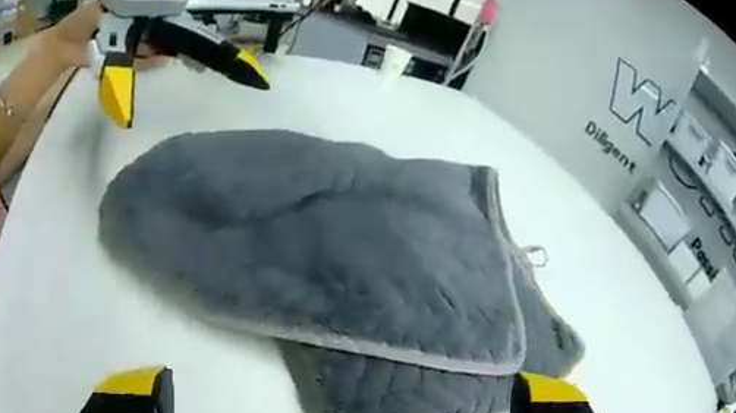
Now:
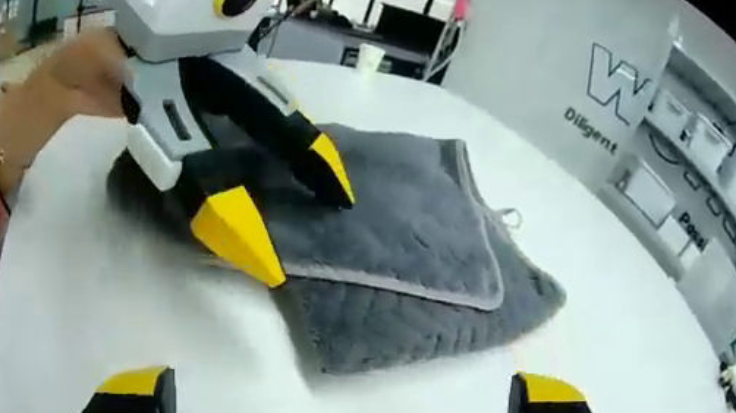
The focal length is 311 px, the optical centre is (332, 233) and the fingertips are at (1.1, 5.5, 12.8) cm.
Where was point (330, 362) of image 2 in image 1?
out of view
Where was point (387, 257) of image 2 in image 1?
[412, 322]
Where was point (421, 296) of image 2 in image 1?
[443, 369]
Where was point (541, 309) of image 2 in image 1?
[560, 366]
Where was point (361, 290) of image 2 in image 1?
[381, 365]
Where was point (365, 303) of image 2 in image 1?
[385, 380]
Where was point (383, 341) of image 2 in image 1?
out of view
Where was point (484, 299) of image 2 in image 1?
[507, 364]
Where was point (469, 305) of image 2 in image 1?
[492, 374]
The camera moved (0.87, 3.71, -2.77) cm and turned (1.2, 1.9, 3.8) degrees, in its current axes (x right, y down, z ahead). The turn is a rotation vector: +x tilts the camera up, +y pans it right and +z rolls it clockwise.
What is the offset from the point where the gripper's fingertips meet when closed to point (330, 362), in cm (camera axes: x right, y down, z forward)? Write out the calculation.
Same point in image 1: out of view, so can't triangulate
Depth: about 14.7 cm
Right of the camera: about -0.1 cm
Down from the camera: about 6.5 cm
From the fingertips = (right, down, depth) - fingertips = (-0.1, 6.5, 14.7) - (1.1, 5.5, 12.8) = (-1.2, 1.0, 1.9) cm
Would the fingertips close on that exact spot? no
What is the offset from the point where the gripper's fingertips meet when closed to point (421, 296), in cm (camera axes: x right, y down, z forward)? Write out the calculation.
Same point in image 1: (443, 369)
Lens distortion: too large to triangulate
Depth: about 18.4 cm
Right of the camera: about 5.5 cm
Down from the camera: about 3.9 cm
From the fingertips = (right, down, depth) - fingertips = (5.5, 3.9, 18.4) - (1.1, 5.5, 12.8) = (4.4, -1.6, 5.6) cm
Would the fingertips close on that exact spot? no
